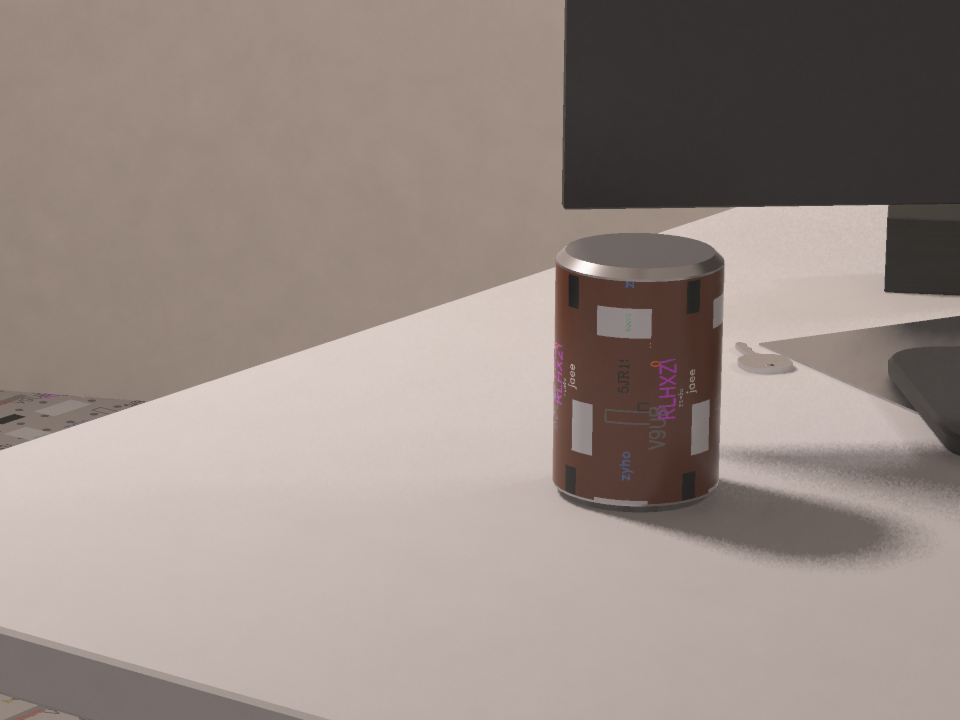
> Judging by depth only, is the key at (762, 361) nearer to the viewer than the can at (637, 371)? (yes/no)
no
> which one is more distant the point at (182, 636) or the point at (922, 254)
the point at (922, 254)
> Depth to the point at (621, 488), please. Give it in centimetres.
about 153 cm
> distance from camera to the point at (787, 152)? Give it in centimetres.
about 164 cm
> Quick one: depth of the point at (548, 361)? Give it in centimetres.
about 178 cm
